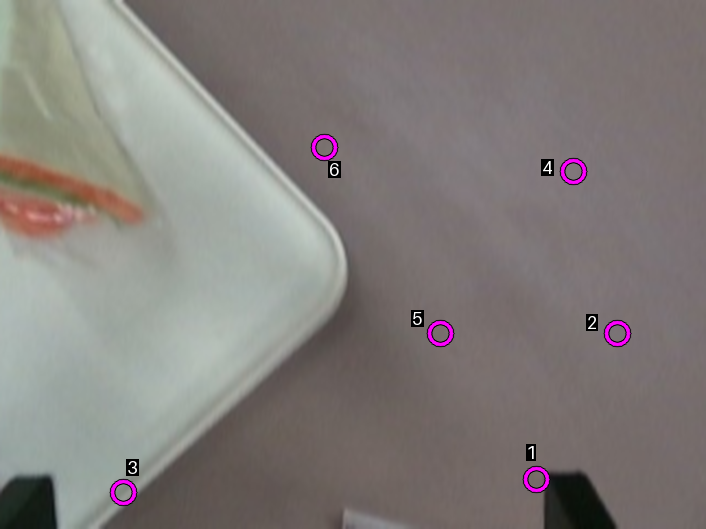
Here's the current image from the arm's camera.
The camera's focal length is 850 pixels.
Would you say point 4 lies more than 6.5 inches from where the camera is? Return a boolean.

true

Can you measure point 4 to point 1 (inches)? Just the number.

6.1

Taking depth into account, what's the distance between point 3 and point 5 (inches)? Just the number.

6.9

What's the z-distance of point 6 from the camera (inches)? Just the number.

15.8

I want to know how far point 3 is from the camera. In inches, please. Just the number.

16.7

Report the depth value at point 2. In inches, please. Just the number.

16.6

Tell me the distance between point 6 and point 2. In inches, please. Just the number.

6.8

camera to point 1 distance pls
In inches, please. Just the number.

17.0

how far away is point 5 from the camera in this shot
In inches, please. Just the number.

16.5

